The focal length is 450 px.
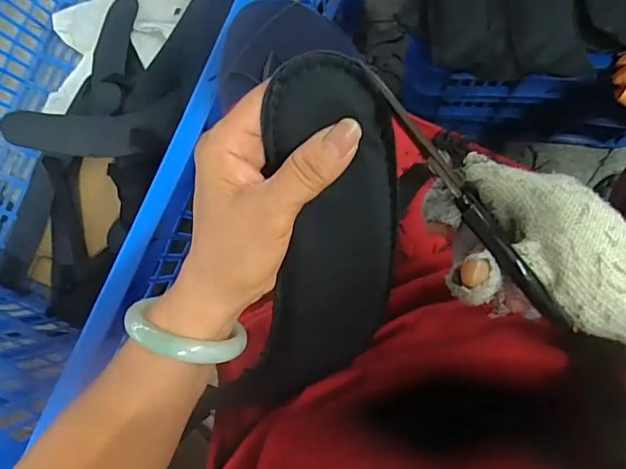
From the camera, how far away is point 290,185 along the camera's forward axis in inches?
8.17

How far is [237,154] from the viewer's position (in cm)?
21.9

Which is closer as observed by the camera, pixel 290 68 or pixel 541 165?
pixel 290 68

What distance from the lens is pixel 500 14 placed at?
471 mm

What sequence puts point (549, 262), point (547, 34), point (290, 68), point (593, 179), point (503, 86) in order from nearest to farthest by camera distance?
point (290, 68), point (549, 262), point (547, 34), point (503, 86), point (593, 179)

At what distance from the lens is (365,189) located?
22.9 centimetres

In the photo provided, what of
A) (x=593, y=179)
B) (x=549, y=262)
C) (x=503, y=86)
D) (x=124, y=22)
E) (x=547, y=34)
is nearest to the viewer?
(x=549, y=262)

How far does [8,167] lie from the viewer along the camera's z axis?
3.007 ft

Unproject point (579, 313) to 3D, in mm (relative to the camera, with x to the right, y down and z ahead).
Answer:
(138, 41, 234)

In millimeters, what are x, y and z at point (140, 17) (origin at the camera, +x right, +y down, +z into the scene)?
(-329, -414, 865)

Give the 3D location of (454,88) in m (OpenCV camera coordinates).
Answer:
(0.202, -0.208, 0.645)

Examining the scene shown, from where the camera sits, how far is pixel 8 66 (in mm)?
881

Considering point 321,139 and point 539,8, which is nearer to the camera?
point 321,139

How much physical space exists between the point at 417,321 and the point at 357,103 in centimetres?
18.5

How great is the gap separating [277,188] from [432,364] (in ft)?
0.519

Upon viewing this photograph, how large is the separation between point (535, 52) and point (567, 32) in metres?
0.036

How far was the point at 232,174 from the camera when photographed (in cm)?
21.8

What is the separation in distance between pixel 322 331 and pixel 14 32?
932mm

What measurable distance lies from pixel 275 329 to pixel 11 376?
502 millimetres

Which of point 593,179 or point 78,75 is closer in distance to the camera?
point 593,179

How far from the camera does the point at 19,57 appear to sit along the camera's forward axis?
2.945 feet

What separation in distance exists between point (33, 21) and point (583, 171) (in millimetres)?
1061

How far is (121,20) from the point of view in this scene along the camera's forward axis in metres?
0.867
